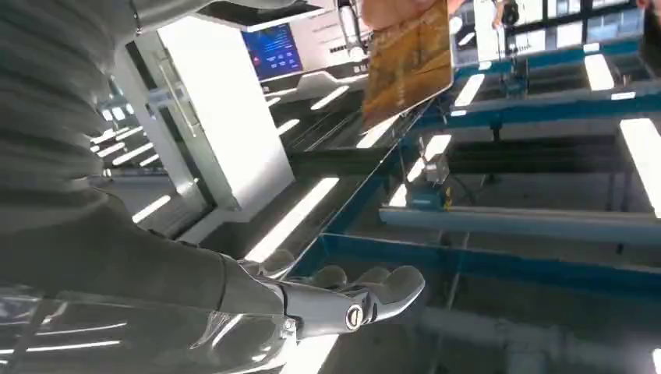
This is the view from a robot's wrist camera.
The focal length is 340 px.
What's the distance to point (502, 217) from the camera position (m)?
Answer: Roughly 2.148 m
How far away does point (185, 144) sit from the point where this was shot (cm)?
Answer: Roughly 336.6 cm
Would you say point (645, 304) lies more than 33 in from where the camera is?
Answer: Yes
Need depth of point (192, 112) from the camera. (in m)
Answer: Roughly 2.997 m
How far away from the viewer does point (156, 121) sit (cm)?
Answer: Roughly 332.2 cm
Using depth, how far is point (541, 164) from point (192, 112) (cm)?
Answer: Roughly 304.5 cm
